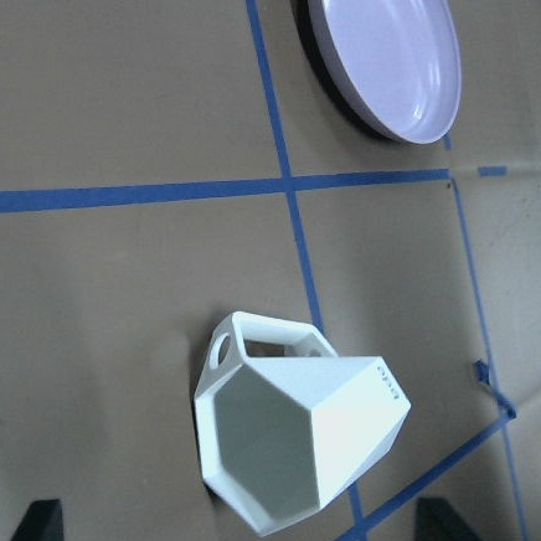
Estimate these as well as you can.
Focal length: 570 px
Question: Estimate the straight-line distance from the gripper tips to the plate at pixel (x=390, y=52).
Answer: 44.6 cm.

